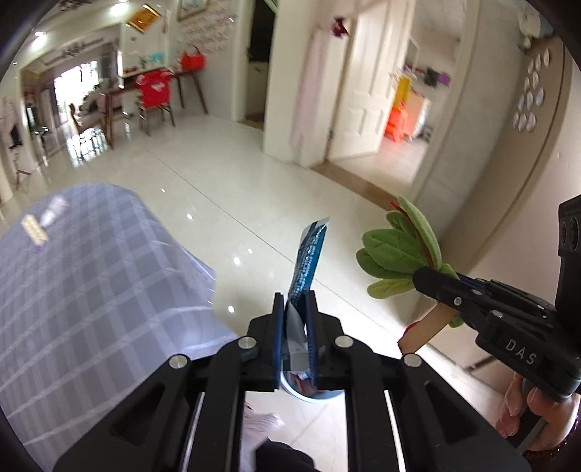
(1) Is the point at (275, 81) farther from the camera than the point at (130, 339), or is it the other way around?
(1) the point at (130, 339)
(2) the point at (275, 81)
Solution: 2
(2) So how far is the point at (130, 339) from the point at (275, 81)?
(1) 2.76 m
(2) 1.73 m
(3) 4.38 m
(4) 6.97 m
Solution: 2
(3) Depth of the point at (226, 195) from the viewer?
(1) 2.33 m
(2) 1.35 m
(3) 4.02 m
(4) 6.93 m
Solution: 2
